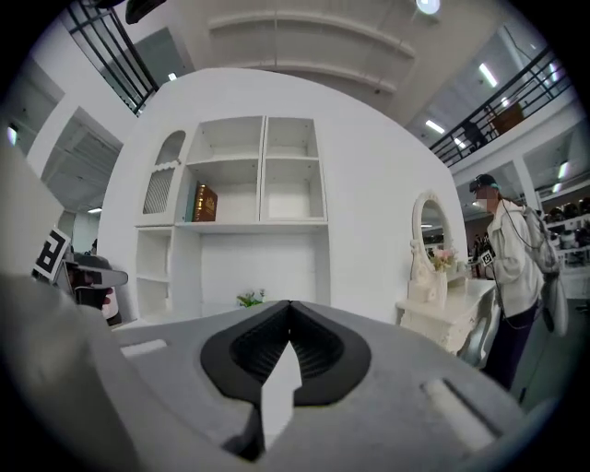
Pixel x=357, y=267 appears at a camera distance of 80 cm.
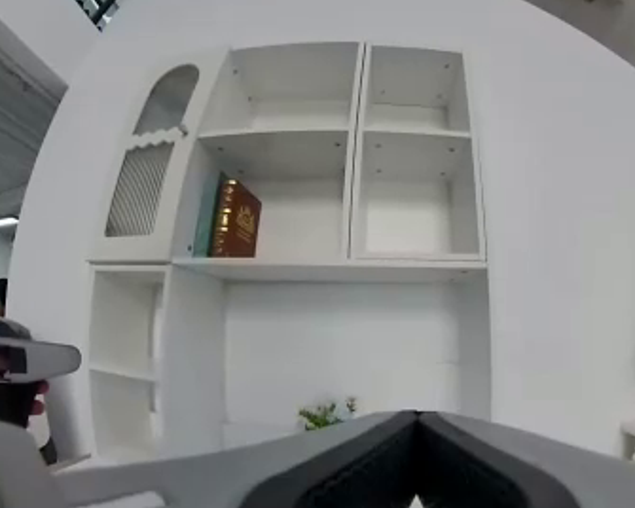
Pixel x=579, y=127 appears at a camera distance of 74 cm.
